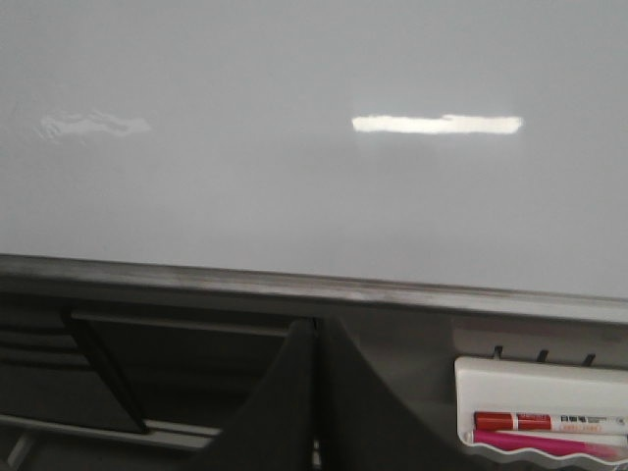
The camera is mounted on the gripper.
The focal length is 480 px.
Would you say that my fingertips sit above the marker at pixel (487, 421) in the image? yes
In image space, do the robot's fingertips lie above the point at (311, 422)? yes
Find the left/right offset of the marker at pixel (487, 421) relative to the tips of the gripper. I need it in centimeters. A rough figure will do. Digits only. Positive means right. 15
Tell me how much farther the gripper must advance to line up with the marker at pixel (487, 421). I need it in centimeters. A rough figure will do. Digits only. 24
